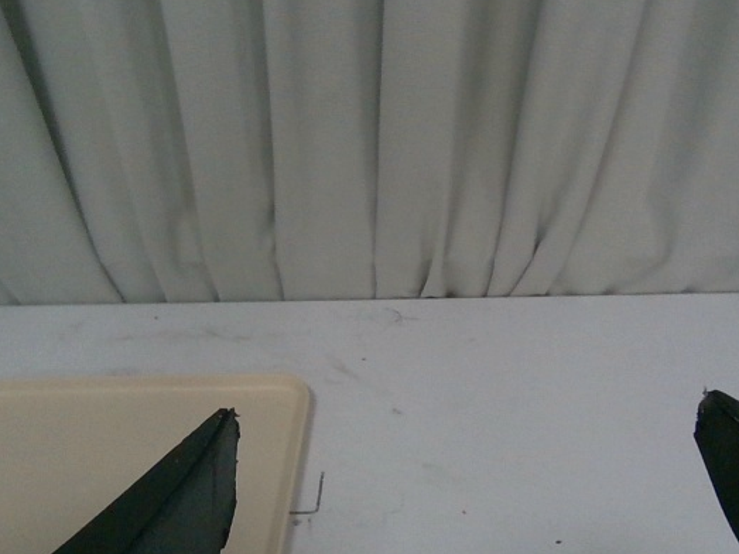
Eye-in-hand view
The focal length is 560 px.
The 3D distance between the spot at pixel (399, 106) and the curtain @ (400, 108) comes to 2 mm.
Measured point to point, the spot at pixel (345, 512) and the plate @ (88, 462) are 204 mm apart.
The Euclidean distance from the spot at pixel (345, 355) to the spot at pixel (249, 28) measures 296 mm.
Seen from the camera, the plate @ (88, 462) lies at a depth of 435 mm.
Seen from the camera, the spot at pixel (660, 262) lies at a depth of 584 mm.
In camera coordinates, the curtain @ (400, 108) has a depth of 479 mm.
